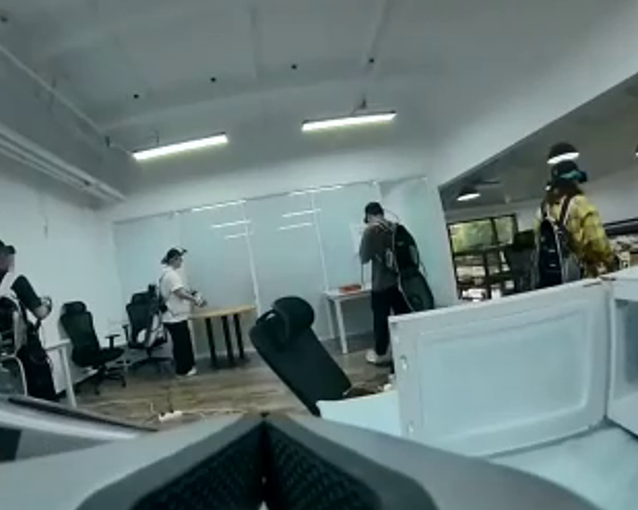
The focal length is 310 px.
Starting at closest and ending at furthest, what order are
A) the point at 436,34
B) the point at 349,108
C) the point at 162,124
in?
the point at 436,34 < the point at 162,124 < the point at 349,108

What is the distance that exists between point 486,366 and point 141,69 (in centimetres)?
413.9

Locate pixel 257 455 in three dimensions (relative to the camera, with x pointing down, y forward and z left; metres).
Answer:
(0.069, 0.094, 0.019)

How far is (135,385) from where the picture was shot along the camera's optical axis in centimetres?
319.2

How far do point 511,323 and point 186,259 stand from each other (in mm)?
4614

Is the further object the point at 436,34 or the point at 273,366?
the point at 436,34

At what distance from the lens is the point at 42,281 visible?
108.35 inches

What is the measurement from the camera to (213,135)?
11.420 feet

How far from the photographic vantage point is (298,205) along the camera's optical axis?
4752 millimetres

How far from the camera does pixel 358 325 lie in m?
4.525

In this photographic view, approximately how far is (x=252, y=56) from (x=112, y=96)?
1.896 metres

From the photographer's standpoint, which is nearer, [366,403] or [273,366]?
[366,403]

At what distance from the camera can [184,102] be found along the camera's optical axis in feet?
12.325

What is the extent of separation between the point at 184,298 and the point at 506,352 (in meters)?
3.857

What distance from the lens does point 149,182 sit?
4466mm

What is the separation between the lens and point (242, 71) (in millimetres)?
3519

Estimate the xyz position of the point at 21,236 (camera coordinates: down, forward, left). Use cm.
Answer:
(-21.2, 251.9, 330.1)

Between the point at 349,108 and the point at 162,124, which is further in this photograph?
the point at 349,108

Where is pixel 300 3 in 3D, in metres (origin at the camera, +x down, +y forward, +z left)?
(-2.604, 2.694, 0.102)

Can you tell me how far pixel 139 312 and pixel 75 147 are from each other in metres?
2.533

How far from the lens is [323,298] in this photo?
4.664 m

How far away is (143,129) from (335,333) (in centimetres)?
423.2

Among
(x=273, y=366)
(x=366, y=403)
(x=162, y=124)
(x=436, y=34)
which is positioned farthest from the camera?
(x=162, y=124)
